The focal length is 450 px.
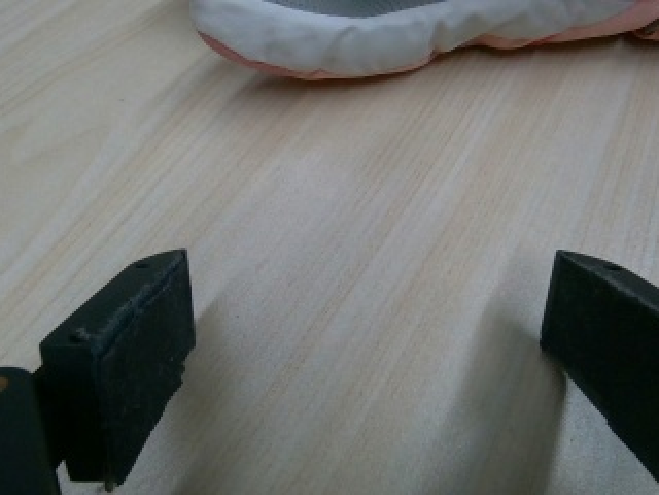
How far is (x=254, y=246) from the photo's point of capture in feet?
0.38

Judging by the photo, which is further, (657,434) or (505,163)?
(505,163)

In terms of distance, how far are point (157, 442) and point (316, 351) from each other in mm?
38

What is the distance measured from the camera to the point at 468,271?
112 mm

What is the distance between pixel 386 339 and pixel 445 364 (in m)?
0.01

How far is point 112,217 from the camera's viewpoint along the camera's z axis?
4.68 inches

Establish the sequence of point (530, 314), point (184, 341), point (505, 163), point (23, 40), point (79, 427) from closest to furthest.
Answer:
point (79, 427) → point (184, 341) → point (530, 314) → point (505, 163) → point (23, 40)

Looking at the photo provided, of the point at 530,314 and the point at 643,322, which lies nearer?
the point at 643,322

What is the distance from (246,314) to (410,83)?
0.295 ft

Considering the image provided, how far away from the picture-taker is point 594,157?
5.05 inches

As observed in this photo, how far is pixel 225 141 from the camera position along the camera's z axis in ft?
0.43

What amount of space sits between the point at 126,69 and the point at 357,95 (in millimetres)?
76

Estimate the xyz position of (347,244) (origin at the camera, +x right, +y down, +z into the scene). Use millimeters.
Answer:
(5, -1, 115)

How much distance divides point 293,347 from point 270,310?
11 millimetres

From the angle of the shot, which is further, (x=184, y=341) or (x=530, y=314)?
(x=530, y=314)

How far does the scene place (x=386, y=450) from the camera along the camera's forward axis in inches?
3.65

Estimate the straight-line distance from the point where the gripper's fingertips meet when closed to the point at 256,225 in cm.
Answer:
3.2

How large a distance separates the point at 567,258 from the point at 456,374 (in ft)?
0.12

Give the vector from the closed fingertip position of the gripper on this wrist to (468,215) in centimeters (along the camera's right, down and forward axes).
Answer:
(2.7, -1.6, 0.6)

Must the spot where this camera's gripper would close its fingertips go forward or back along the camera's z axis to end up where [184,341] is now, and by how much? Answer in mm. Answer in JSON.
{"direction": "back", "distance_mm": 28}

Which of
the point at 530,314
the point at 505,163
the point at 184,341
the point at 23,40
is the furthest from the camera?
the point at 23,40

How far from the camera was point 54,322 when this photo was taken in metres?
0.10

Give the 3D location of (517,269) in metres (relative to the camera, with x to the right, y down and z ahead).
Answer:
(0.047, 0.005, 0.112)

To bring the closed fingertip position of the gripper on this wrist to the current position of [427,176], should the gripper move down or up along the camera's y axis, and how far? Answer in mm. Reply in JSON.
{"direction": "up", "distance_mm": 27}

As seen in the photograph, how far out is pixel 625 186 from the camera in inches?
4.87

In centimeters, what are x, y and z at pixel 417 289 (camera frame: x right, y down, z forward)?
(2.1, 1.0, 10.9)

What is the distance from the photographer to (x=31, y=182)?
0.12 m
